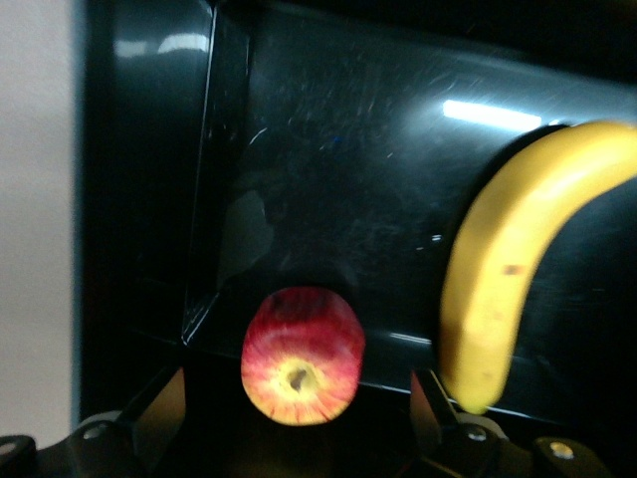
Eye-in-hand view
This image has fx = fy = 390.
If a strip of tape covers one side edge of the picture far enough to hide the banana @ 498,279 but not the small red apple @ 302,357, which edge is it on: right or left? right
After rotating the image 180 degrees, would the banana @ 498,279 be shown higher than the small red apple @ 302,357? no
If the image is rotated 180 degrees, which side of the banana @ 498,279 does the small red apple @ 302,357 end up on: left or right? right
